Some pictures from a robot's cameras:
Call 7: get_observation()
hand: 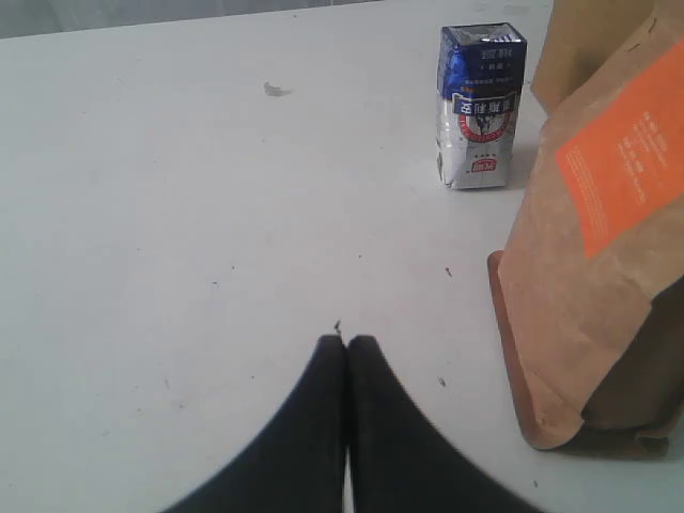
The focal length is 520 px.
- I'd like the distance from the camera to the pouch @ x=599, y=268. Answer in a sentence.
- It's 7.0 inches away.
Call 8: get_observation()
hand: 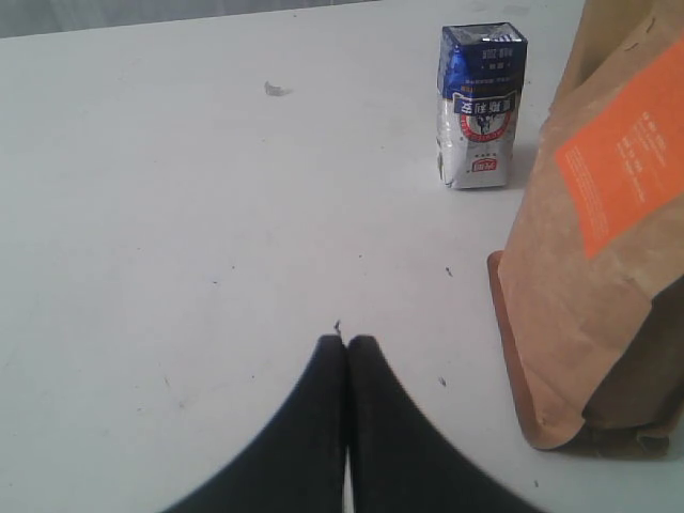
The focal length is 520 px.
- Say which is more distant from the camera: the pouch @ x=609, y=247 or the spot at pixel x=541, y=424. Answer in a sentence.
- It would be the spot at pixel x=541, y=424.
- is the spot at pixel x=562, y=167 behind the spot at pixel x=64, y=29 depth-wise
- no
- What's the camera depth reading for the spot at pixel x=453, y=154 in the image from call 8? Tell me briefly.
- 13.7 inches.
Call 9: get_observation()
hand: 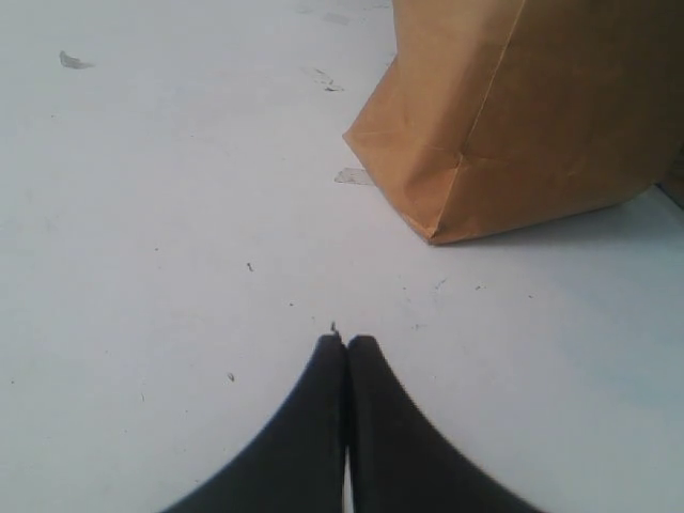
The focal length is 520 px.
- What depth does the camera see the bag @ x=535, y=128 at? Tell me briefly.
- Depth: 12.6 inches.
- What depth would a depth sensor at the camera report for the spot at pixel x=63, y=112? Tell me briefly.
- About 15.5 inches.
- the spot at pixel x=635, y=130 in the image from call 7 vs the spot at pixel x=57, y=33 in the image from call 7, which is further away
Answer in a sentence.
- The spot at pixel x=57, y=33 in the image from call 7 is farther.
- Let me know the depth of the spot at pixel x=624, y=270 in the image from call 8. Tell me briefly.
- Maybe 6.5 inches.
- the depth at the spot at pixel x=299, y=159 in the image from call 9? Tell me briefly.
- 16.1 inches.
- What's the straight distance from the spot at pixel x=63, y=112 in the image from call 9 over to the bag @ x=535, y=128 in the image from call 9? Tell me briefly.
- Straight line: 13.1 inches.
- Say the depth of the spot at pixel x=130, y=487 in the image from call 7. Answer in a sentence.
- The spot at pixel x=130, y=487 in the image from call 7 sits about 8.8 inches away.
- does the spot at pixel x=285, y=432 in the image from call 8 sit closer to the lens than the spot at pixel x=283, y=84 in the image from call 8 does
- yes
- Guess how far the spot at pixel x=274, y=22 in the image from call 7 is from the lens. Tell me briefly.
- Maybe 25.3 inches.
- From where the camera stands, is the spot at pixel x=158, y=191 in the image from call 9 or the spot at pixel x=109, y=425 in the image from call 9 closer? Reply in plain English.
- Looks like the spot at pixel x=109, y=425 in the image from call 9.
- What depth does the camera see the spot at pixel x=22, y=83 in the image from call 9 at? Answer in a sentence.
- It's 16.2 inches away.
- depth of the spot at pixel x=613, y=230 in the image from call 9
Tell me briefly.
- Looks like 16.5 inches.
